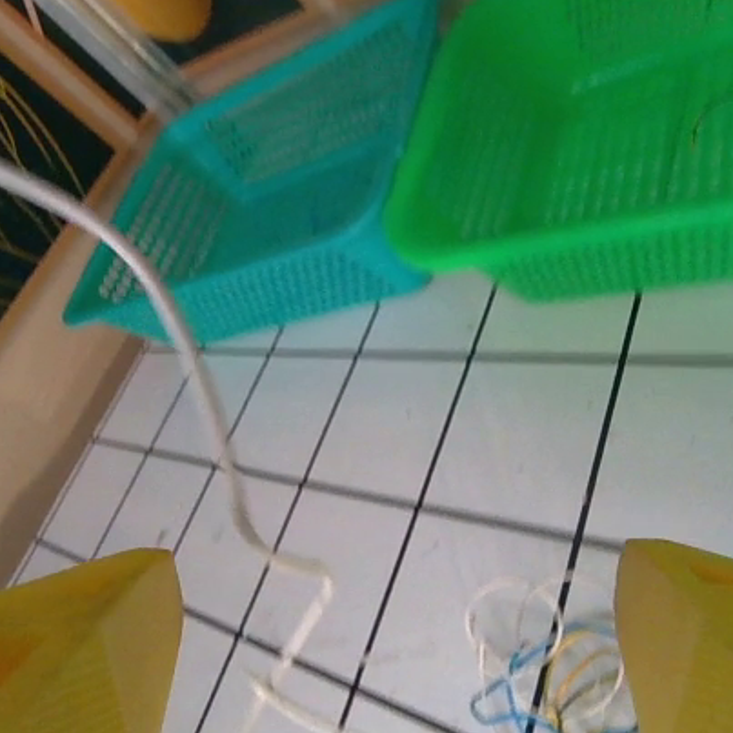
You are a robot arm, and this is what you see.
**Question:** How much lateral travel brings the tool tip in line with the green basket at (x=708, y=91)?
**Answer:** right: 20.5 centimetres

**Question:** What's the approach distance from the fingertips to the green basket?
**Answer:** around 39.9 centimetres

